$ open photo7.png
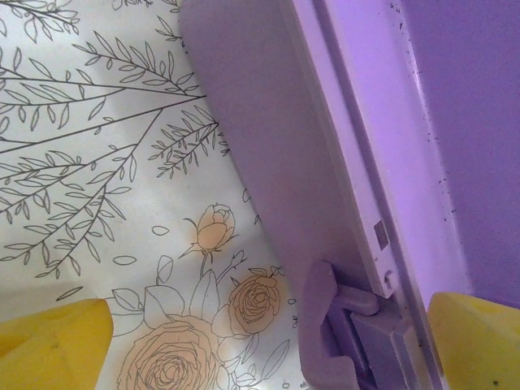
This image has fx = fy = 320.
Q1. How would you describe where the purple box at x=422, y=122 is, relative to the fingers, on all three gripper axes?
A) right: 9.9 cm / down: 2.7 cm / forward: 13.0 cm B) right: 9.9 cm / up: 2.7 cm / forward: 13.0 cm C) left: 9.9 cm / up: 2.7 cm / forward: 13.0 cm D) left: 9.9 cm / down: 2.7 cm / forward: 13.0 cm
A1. B

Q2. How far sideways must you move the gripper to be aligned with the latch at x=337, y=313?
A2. right: 2.0 cm

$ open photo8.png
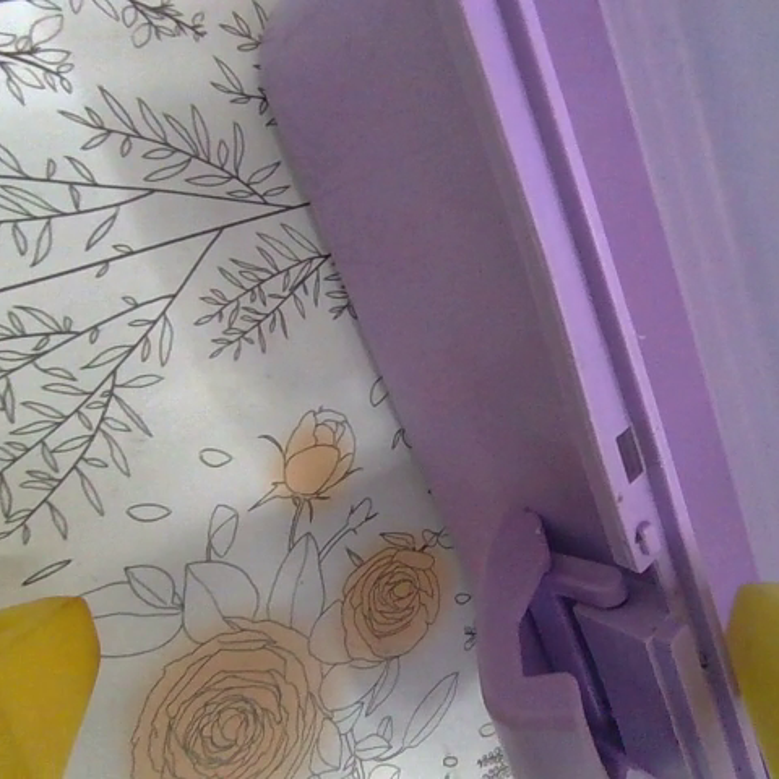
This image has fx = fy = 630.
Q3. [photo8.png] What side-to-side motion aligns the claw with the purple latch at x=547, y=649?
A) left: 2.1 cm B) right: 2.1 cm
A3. B

